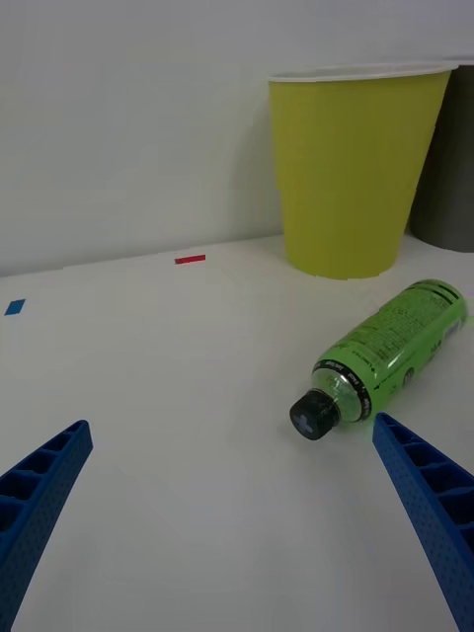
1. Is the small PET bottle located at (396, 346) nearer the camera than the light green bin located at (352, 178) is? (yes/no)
Yes
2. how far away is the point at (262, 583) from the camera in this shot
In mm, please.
220 millimetres.
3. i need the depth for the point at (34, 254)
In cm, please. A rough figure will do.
Maybe 59 centimetres.
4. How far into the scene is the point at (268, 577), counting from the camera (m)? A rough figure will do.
It's roughly 0.22 metres from the lens.
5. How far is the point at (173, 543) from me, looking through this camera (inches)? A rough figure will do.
The point at (173, 543) sits about 10 inches away.
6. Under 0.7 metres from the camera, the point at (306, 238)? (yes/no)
Yes
